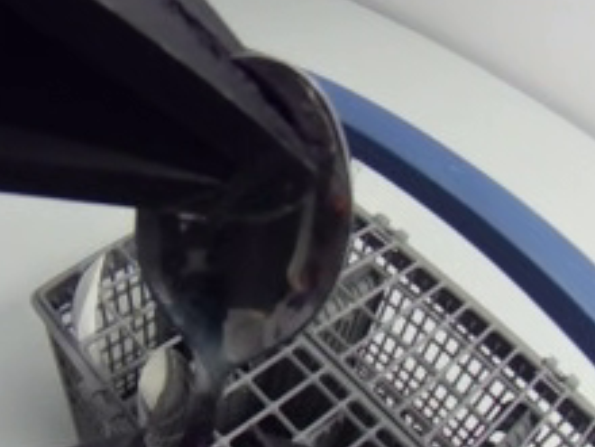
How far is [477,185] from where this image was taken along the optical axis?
0.144 metres

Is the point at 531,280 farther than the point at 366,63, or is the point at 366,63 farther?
the point at 366,63

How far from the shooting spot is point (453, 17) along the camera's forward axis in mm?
720

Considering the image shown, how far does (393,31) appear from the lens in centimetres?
74.4

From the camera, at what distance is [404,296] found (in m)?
0.256

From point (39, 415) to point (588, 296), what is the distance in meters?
0.289

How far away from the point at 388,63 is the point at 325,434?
1.771 feet

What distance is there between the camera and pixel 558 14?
620 mm

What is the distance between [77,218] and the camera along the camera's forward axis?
1.394ft

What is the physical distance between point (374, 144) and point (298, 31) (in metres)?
0.586

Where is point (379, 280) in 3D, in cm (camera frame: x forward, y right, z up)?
(26.0, 3.5, -2.4)

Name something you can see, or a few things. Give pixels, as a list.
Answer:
- metal spoon (242, 247)

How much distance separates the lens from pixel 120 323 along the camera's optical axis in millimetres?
227

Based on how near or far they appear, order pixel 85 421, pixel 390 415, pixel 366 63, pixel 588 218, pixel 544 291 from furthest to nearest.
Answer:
pixel 366 63 → pixel 588 218 → pixel 85 421 → pixel 390 415 → pixel 544 291

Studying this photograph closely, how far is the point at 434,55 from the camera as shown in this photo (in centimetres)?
71.2

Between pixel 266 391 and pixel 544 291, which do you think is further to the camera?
pixel 266 391

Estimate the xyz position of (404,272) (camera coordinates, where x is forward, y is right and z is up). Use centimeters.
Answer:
(25.9, 4.6, -2.0)

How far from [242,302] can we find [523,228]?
7.5cm
